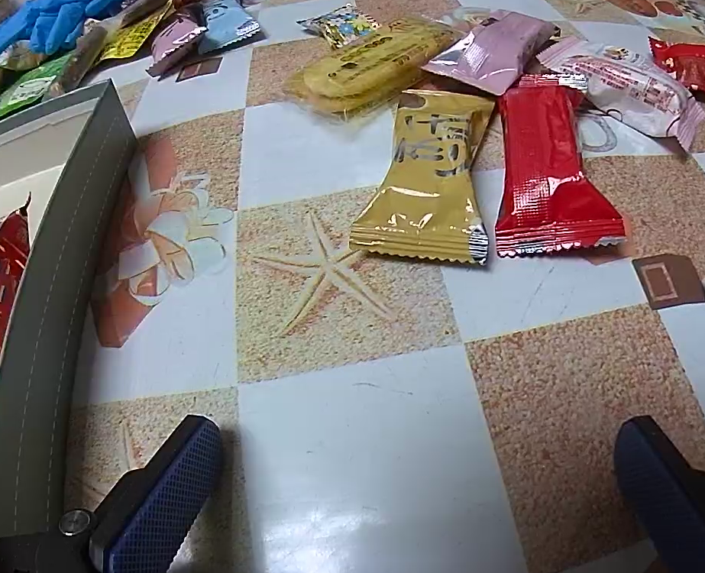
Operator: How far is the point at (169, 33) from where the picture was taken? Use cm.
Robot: 23
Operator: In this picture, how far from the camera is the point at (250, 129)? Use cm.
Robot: 19
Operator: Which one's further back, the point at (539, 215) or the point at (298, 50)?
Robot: point at (298, 50)
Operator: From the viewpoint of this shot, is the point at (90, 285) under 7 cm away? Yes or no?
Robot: No
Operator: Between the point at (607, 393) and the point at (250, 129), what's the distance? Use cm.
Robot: 17
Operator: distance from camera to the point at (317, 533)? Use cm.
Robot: 10
